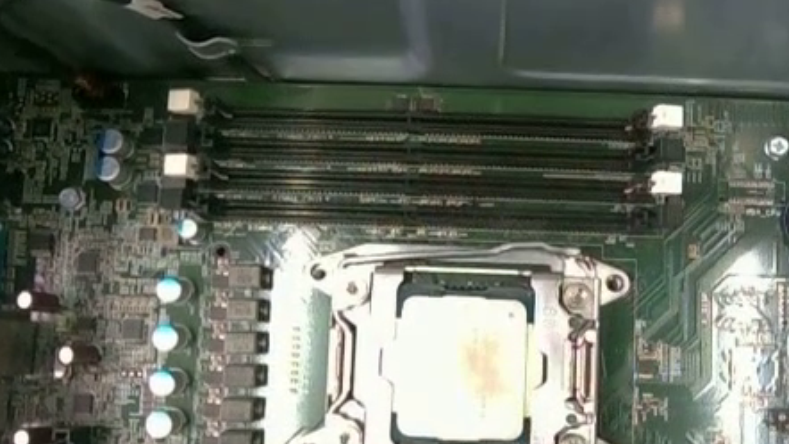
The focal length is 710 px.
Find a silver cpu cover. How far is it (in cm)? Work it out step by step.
Pixel: (463, 375)
Endpoints: (330, 366), (599, 369)
Span in pixels = √((599 - 330)² + (369 - 366)²) = 269 px
True span ≈ 8.3 cm
Distance from the camera = focal length · true span / span in pixels = 710 · 8.3 / 269 = 21.9 cm
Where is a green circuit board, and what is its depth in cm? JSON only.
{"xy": [745, 341], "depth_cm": 22.4}
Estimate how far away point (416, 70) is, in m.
0.23
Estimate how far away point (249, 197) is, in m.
0.23
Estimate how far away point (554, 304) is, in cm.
21.8
